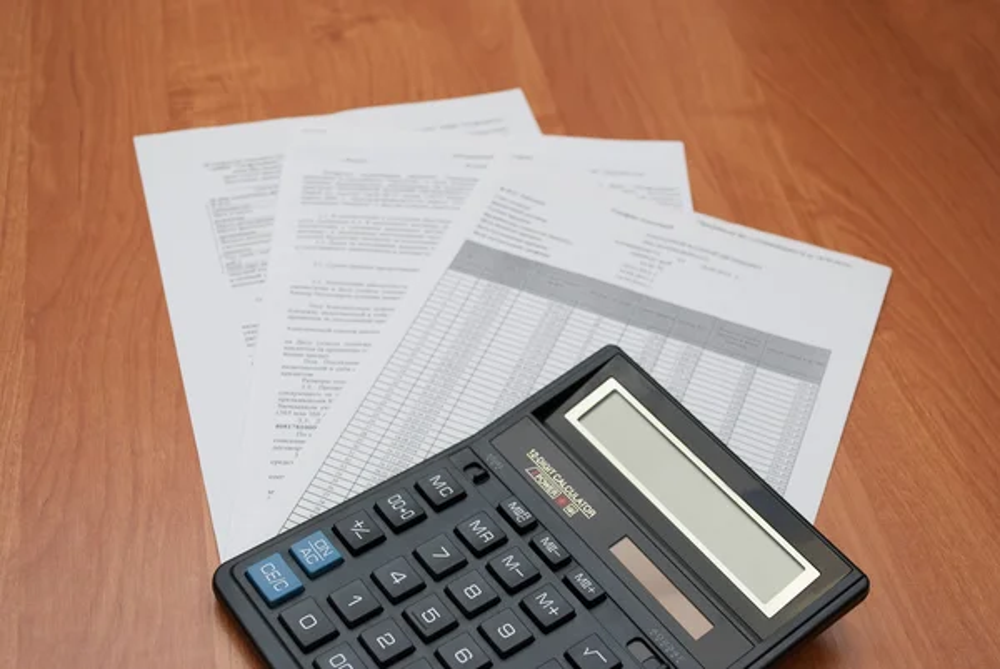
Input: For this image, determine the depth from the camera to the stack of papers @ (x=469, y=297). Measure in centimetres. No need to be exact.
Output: 93cm.
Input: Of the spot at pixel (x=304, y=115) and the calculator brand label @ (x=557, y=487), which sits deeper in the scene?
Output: The spot at pixel (x=304, y=115).
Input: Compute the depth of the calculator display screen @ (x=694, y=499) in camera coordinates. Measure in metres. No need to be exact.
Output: 0.83m.
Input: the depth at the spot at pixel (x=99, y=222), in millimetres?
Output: 931mm.
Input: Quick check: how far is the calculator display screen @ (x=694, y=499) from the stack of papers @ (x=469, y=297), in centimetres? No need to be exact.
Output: 16cm.
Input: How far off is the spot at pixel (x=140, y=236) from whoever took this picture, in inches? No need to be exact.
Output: 37in.
